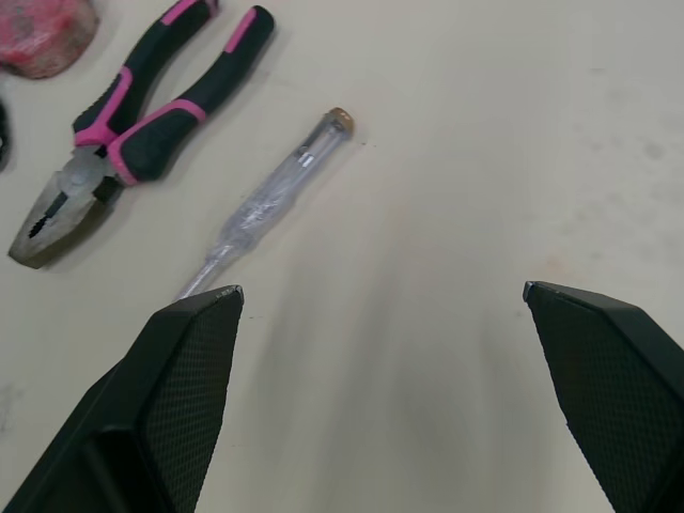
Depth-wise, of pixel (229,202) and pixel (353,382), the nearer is pixel (353,382).
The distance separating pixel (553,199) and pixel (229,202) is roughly 13.2 centimetres.
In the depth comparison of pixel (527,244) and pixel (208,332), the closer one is pixel (208,332).
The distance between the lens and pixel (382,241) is 16.6 centimetres.
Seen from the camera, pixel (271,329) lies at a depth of 16.0 centimetres.
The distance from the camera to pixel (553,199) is 16.4 centimetres.
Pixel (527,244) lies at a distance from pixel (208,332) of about 12.4 centimetres.
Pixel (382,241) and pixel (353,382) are 5.5 centimetres apart.
